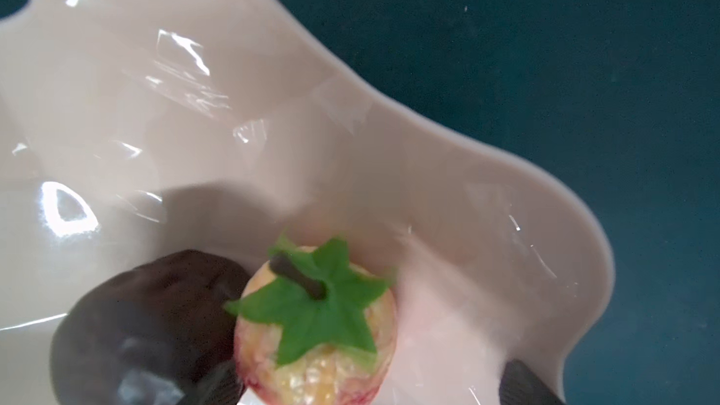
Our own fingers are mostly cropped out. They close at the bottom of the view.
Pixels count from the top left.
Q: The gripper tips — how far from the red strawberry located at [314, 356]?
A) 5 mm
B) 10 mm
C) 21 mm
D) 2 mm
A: C)
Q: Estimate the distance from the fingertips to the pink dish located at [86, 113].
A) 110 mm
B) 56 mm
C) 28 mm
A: A)
